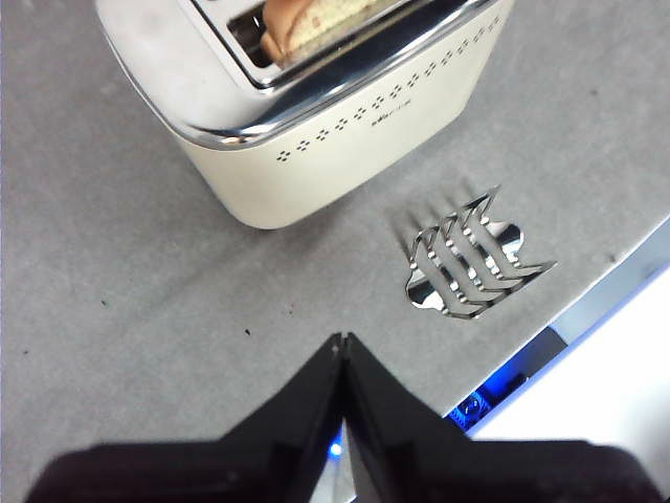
I want the one farther from the camera, the toaster located at 315,126 or the rack located at 466,262.
Answer: the rack
What distance is point 92,346 from the camera at (cm)?
Answer: 39.8 cm
What's the distance between the rack located at 466,262 and the toaster located at 315,126 (cm)?
Answer: 21.0 cm
If I'm looking through this camera, how far away is point 223,180 (cm)?
Answer: 30.5 cm
Does point 430,110 or point 70,75 sit farther from the camera?
Answer: point 70,75
Now find how far point 70,75 is from point 92,346. (in cm)
Answer: 26.1 cm
Roughly how far is point 107,434 from point 630,108 in the actual scene (cm)?
Answer: 54.4 cm
Point 430,110 from point 652,77, distance (cm)?
Answer: 26.1 cm
